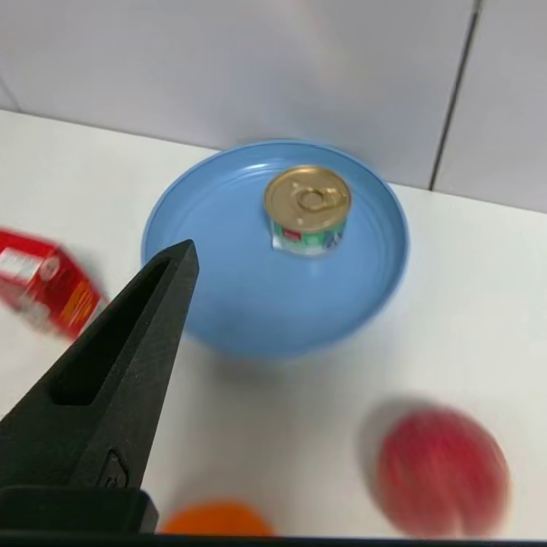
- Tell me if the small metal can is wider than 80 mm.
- Nope.
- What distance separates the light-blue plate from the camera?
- Roughly 369 mm.
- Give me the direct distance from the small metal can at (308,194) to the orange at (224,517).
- The distance is about 225 mm.
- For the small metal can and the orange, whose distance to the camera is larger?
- The small metal can is further.
